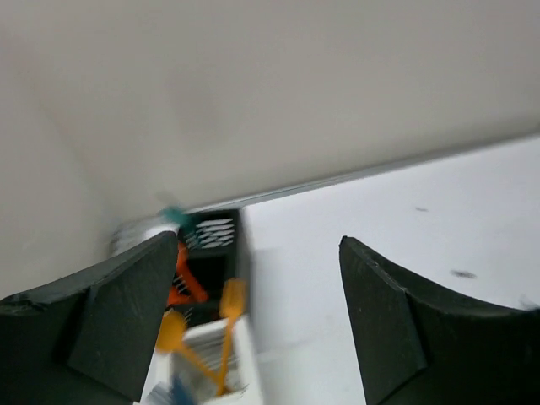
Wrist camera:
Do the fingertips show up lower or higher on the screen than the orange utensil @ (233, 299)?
Higher.
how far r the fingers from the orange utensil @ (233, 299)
25.2cm.
